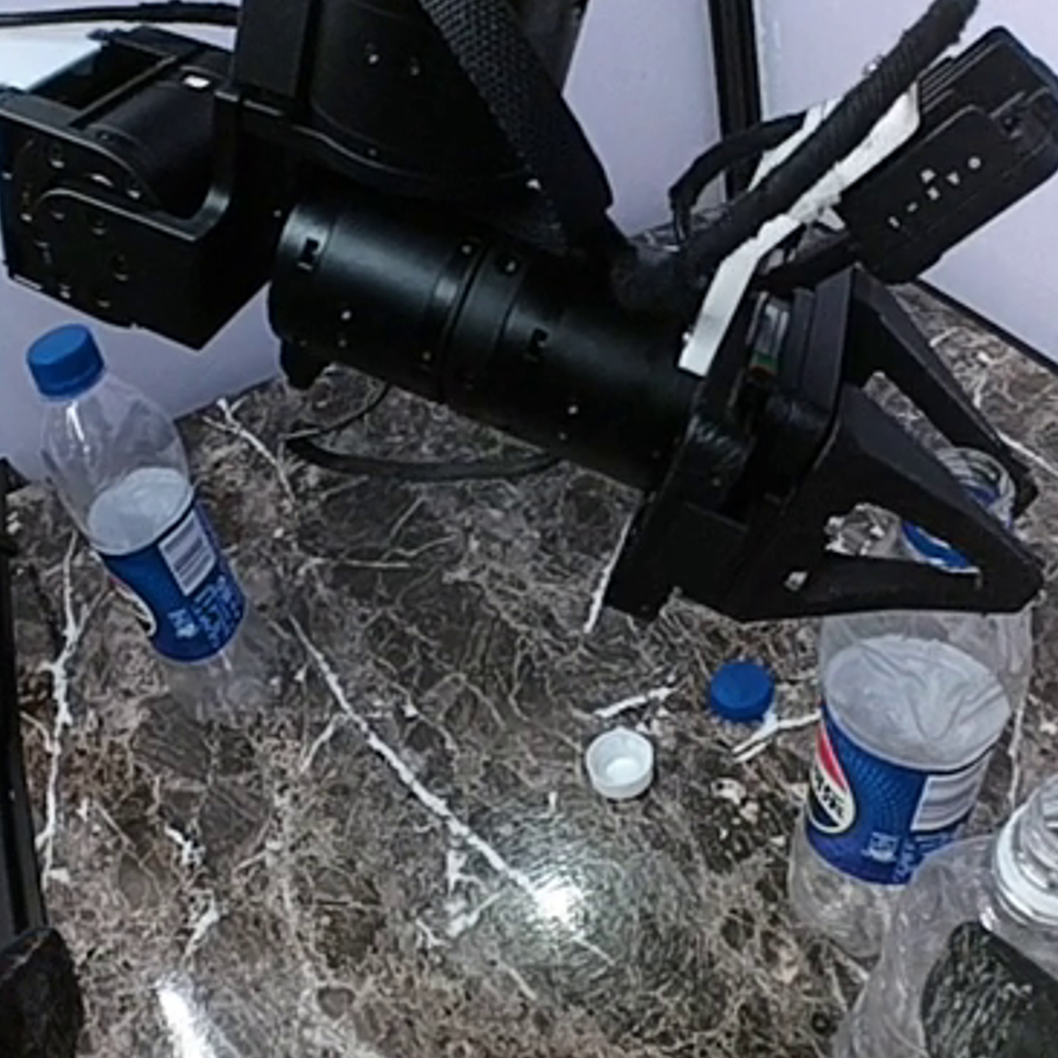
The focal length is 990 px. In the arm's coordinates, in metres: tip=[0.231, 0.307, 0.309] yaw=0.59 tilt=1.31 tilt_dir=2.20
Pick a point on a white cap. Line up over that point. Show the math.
White cap: pixel (620, 764)
Spot straight below the gripper: below the picture
Gap right in the picture ~ 0.013 m
Gap up in the picture ~ 0.222 m
Picture right, in the arm's axes = (cos(yaw), sin(yaw)) = (cos(0.59), sin(0.59)) = (0.831, 0.556)
Picture up, in the arm's axes = (-sin(yaw), cos(yaw)) = (-0.556, 0.831)
Move = gap right * picture right + gap up * picture up = 0.013 * (0.831, 0.556) + 0.222 * (-0.556, 0.831) = (-0.113, 0.192) m
Target = tip + move = (0.231, 0.307) + (-0.113, 0.192) = (0.118, 0.499) m
Distance to move = sqrt((-0.113)**2 + 0.192**2) = 0.223 m
Lined up before the move (within 0.02 m)? 0.223 >= 0.02, so no
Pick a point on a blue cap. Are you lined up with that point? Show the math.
Blue cap: pixel (67, 359)
Spot straight below the gripper: below the picture
Gap right in the picture ~ -0.184 m
Gap up in the picture ~ 0.279 m
Picture right, in the arm's axes = (cos(yaw), sin(yaw)) = (cos(0.59), sin(0.59)) = (0.831, 0.556)
Picture up, in the arm's axes = (-sin(yaw), cos(yaw)) = (-0.556, 0.831)
Move = gap right * picture right + gap up * picture up = -0.184 * (0.831, 0.556) + 0.279 * (-0.556, 0.831) = (-0.308, 0.130) m
Target = tip + move = (0.231, 0.307) + (-0.308, 0.130) = (-0.077, 0.437) m
Distance to move = sqrt((-0.308)**2 + 0.130**2) = 0.334 m
Lined up (within 0.02 m)? 0.334 >= 0.02, so no
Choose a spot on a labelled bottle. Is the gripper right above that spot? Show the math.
Labelled bottle: pixel (111, 449)
Spot straight below the gripper: below the picture
Gap right in the picture ~ -0.180 m
Gap up in the picture ~ 0.274 m
Picture right, in the arm's axes = (cos(yaw), sin(yaw)) = (cos(0.59), sin(0.59)) = (0.831, 0.556)
Picture up, in the arm's axes = (-sin(yaw), cos(yaw)) = (-0.556, 0.831)
Move = gap right * picture right + gap up * picture up = -0.180 * (0.831, 0.556) + 0.274 * (-0.556, 0.831) = (-0.302, 0.128) m
Target = tip + move = (0.231, 0.307) + (-0.302, 0.128) = (-0.071, 0.435) m
Distance to move = sqrt((-0.302)**2 + 0.128**2) = 0.328 m
Lined up (within 0.02 m)? 0.328 >= 0.02, so no
